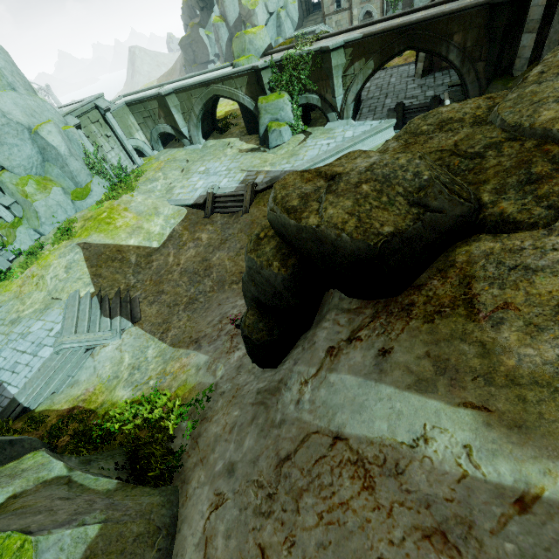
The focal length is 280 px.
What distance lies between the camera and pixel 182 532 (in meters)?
4.65

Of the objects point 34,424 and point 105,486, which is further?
point 34,424

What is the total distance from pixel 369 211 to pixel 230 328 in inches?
333

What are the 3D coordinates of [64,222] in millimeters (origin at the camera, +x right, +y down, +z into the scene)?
(-15141, -4023, 19656)

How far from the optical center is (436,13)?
15.7m

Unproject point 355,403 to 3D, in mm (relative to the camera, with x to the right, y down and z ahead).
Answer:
(981, 1597, 3586)

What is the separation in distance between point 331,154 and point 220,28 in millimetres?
44488

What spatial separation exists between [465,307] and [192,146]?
29.3 meters

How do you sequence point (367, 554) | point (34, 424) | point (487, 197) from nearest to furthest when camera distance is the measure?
point (367, 554) → point (487, 197) → point (34, 424)

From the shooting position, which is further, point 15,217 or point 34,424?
point 15,217

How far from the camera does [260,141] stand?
2262 cm

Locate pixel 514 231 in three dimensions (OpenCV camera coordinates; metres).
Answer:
(3.05, -0.62, 3.63)

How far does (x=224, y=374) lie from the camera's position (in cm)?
804

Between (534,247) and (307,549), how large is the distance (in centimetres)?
434

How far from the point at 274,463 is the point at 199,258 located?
535 inches

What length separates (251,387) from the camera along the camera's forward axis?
6.20m

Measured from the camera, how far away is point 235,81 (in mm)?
21766

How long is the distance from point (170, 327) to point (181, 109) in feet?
69.7

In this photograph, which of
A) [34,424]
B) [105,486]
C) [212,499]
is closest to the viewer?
[212,499]

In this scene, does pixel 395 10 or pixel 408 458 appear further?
pixel 395 10

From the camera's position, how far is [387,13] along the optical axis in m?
41.9

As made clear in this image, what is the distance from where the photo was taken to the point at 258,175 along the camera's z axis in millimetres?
19453

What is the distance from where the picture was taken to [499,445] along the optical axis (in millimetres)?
2484
